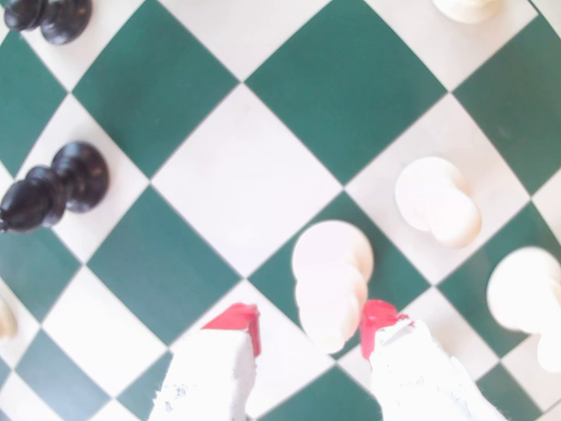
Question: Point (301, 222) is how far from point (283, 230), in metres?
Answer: 0.005

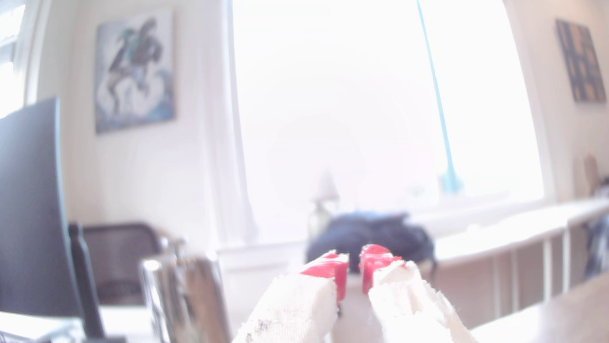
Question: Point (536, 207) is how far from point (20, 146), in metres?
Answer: 1.625

